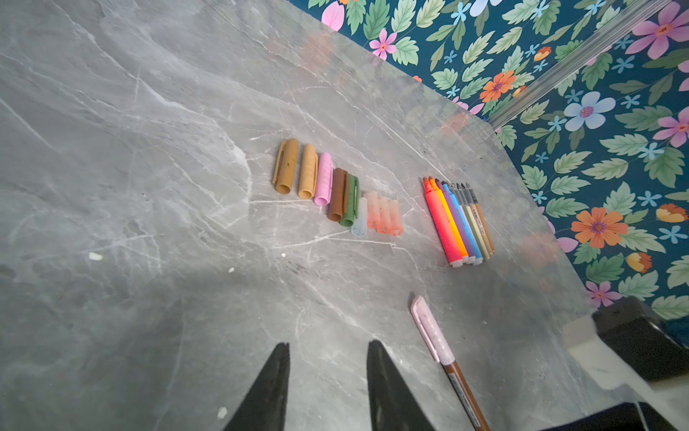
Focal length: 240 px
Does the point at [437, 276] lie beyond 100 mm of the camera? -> Yes
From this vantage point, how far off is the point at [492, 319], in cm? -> 29.9 cm
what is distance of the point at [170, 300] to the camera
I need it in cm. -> 14.0 cm
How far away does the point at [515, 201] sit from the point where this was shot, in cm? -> 54.0 cm
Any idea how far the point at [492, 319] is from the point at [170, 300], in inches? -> 13.5 in
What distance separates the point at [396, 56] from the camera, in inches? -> 21.0 in
